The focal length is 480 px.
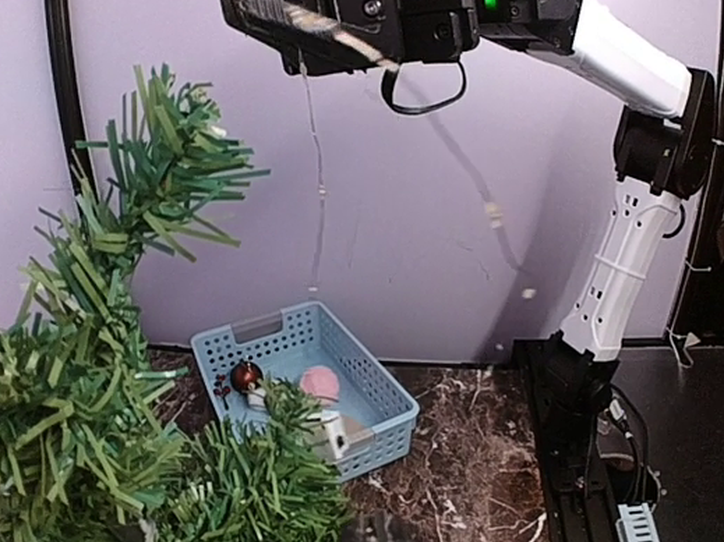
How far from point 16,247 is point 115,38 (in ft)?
1.16

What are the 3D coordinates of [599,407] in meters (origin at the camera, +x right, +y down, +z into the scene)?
(0.263, 0.150, 0.473)

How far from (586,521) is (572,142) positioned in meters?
0.49

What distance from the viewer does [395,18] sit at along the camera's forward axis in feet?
0.58

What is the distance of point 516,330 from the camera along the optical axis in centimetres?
75.4

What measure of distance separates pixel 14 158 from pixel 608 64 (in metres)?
0.75

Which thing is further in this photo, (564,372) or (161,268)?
(161,268)

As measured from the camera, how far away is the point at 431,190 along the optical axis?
2.198 feet

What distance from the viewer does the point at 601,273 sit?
0.45m

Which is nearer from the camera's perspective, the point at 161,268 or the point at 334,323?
the point at 334,323

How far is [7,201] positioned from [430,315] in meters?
0.68

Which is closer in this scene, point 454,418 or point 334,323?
point 454,418

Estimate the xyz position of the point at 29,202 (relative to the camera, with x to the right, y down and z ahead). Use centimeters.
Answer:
(-51.2, -10.8, 61.3)

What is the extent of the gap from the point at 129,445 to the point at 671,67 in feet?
1.51

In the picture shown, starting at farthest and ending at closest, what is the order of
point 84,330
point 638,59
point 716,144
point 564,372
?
1. point 716,144
2. point 564,372
3. point 638,59
4. point 84,330

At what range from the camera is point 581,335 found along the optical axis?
0.47 meters

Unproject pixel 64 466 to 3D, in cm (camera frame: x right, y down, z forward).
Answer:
(-6.2, 4.0, 8.1)

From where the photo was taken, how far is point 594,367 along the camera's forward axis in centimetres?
45.8

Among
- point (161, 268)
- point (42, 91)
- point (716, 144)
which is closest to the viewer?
point (716, 144)

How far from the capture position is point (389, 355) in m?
0.81

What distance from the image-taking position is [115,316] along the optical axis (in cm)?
11.3

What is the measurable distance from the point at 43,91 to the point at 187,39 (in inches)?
10.25

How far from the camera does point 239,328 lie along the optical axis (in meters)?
0.69
